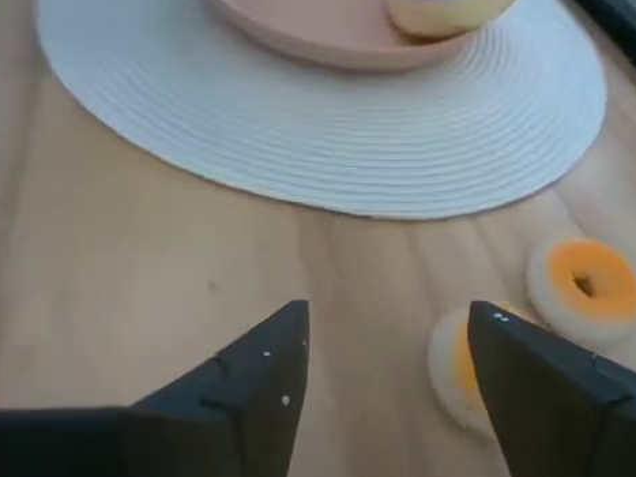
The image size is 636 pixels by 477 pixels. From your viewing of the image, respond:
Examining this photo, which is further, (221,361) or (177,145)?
(177,145)

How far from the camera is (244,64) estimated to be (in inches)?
10.05

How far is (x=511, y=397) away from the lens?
82mm

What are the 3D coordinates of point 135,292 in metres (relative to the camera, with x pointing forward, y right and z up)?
(0.175, -0.069, -0.021)

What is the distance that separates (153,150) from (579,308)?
0.20 m

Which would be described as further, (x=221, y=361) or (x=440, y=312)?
(x=440, y=312)

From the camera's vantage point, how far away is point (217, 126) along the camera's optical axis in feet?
0.74

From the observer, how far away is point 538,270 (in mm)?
180

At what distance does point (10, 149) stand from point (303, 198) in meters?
0.13

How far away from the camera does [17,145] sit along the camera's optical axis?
8.31 inches

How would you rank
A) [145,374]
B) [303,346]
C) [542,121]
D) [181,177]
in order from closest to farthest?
1. [303,346]
2. [145,374]
3. [181,177]
4. [542,121]

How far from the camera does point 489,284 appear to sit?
0.19m

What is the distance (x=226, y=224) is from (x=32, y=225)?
0.251ft

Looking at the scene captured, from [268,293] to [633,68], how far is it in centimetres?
32.4

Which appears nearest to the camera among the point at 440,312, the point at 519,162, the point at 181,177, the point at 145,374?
the point at 145,374

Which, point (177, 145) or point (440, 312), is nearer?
point (440, 312)

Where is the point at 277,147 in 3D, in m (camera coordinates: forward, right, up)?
(0.223, -0.020, 0.045)

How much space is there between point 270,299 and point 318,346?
0.089 ft

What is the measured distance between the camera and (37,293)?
0.17 meters

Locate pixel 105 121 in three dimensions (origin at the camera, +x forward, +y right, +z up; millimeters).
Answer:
(221, -101, 56)

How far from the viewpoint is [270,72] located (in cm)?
25.3

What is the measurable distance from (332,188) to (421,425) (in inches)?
4.35

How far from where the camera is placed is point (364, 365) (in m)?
0.17
